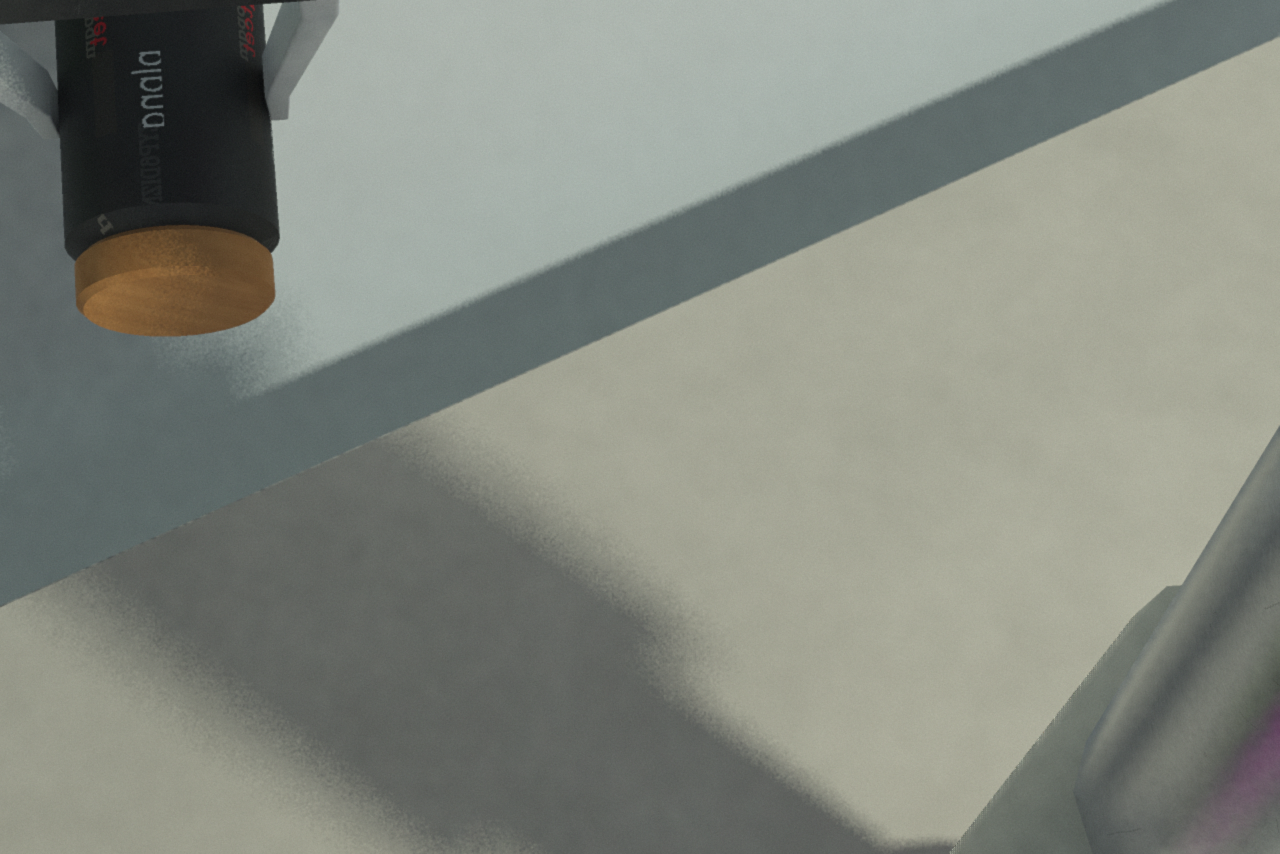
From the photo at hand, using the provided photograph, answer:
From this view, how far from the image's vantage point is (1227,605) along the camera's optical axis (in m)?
0.427

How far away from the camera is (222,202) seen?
0.626m

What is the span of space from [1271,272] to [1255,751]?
530 mm

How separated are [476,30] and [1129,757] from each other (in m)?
0.457

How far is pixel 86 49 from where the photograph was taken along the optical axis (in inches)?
25.10

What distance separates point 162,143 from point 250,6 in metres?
0.059

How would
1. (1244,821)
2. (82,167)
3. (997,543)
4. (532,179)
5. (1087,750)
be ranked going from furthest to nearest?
(532,179) > (997,543) > (82,167) > (1087,750) > (1244,821)

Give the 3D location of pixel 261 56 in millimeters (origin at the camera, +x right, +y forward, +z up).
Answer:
(-113, 659, 110)

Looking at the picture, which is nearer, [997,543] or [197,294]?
[197,294]

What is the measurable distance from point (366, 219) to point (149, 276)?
0.286m

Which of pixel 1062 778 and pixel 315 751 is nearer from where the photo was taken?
pixel 1062 778

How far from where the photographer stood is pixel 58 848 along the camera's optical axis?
0.776m

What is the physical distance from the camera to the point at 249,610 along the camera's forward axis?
830mm

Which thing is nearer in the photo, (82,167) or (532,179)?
(82,167)

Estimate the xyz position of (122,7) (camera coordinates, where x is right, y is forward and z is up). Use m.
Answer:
(-0.129, 0.551, 0.105)

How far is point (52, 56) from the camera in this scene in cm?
74.9

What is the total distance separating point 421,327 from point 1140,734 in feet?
1.795

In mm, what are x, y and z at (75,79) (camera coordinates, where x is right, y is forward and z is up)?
(-163, 639, 100)

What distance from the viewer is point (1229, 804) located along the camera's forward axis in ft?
1.479

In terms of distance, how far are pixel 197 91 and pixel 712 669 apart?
30.4 cm

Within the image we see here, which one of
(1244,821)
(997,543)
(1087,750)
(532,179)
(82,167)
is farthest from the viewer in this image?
(532,179)

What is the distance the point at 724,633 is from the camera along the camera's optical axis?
82.7 cm

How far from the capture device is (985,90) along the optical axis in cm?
106.6
